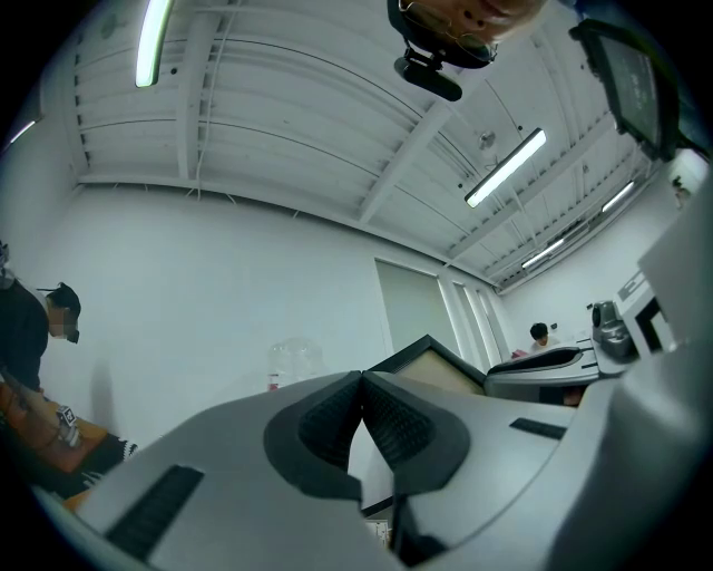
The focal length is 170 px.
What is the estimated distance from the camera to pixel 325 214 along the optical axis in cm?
173.0

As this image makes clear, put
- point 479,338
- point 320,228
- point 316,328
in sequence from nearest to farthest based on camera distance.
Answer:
point 316,328, point 320,228, point 479,338

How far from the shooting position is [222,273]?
3.476 feet

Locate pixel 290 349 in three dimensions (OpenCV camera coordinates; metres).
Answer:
(-0.336, 0.312, 0.768)

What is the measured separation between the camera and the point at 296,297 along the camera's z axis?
128.1 cm

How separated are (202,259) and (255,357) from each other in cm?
86.4

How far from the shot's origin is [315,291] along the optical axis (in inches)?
54.59

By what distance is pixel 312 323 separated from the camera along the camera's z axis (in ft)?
4.04

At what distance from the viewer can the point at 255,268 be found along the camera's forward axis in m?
1.22

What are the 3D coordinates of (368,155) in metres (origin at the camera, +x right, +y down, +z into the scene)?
(0.095, -1.267, 1.385)

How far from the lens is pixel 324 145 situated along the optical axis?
4.115 feet

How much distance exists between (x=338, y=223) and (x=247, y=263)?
1178 millimetres

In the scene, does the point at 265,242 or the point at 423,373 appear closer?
the point at 423,373

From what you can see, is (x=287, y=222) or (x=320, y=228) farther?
(x=320, y=228)

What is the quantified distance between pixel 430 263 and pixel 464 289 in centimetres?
117.3

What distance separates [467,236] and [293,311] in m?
2.83

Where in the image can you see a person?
[45, 336]

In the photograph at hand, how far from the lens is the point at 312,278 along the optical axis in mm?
1435
